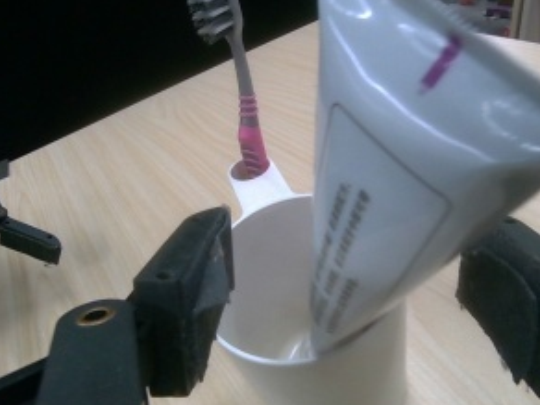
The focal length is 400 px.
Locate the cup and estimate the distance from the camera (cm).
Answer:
(326, 374), 12.3 cm

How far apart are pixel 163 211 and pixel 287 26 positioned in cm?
46.4

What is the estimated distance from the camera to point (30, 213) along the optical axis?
16.11 inches

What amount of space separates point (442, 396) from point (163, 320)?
172 mm

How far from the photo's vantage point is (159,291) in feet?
0.23

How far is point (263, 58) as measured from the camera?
56.2 cm

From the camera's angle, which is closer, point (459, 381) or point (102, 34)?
point (459, 381)

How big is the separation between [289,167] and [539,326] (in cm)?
30.0

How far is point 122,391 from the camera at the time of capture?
5.2cm

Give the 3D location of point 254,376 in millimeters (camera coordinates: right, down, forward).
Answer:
(-5, 57, 132)

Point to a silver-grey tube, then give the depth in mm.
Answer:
(409, 141), 50 mm

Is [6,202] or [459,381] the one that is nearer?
[459,381]

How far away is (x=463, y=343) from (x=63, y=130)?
579 mm

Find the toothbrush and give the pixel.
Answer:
(246,89)

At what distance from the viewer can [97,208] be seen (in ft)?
1.27

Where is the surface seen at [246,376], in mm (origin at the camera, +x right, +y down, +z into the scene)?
(-8, 60, 138)

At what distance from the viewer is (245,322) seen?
0.585 ft

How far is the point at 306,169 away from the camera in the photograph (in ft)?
1.15

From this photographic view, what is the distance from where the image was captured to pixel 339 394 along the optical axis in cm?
13.3

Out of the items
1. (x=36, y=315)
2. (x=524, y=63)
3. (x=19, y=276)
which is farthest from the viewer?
(x=524, y=63)
